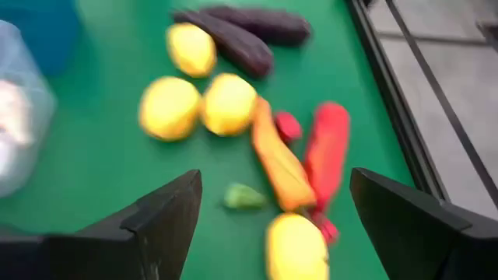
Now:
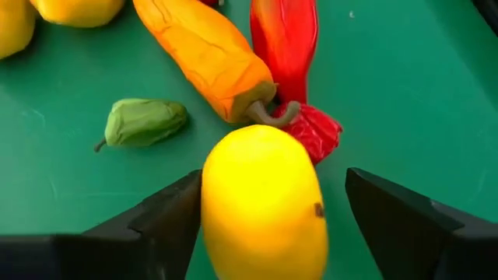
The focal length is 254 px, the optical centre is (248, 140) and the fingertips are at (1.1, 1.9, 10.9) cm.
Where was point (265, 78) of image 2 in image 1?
[309, 197]
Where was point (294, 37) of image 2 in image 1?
[327, 182]
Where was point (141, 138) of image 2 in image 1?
[246, 208]
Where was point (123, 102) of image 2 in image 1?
[242, 186]
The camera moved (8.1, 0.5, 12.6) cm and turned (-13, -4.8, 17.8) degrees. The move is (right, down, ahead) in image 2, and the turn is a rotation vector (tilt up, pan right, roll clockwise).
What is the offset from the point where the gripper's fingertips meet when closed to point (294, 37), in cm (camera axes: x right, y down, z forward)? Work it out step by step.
In image 1: (327, 182)
Lens distortion: small
Without the rotation = (327, 182) rotated by (13, 4.8, -17.8) degrees = (351, 95)
Disparity in y = 95 - 37 = 58 px
Pixels from centre = 95 - 140 = -45 px
Depth = (focal length × move down - pixels from centre × move ahead) / disparity = (254 × 0.5 - (-45) × 12.6) / 58 = (127 - (-567)) / 58 = 694 / 58 = 12.0 cm
Right of the camera = (x - centre x) × depth / focal length = (294 - 248) × 12.0 / 254 = 2.2 cm
Down from the camera = (y - centre y) × depth / focal length = (37 - 140) × 12.0 / 254 = -4.9 cm
From the fingertips = (right, down, depth) - fingertips = (2.2, -4.9, 12.0) - (1.1, 1.9, 10.9) = (1.1, -6.8, 1.1) cm
Between the fingers? no
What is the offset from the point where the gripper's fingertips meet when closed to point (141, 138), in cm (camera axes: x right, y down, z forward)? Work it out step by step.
In image 1: (246, 208)
Lens distortion: small
Without the rotation = (246, 208) rotated by (13, 4.8, -17.8) degrees = (278, 144)
Disparity in x = 278 - 141 = 137 px
Pixels from centre = 278 - 248 = 30 px
Depth = (focal length × move right - pixels from centre × move ahead) / disparity = (254 × 8.1 - 30 × 12.6) / 137 = (2057.4 - 378) / 137 = 1679.4 / 137 = 12.3 cm
Right of the camera = (x - centre x) × depth / focal length = (141 - 248) × 12.3 / 254 = -5.2 cm
Down from the camera = (y - centre y) × depth / focal length = (138 - 140) × 12.3 / 254 = -0.1 cm
From the fingertips = (right, down, depth) - fingertips = (-5.2, -0.1, 12.3) - (1.1, 1.9, 10.9) = (-6.3, -2.0, 1.4) cm
Between the fingers? no
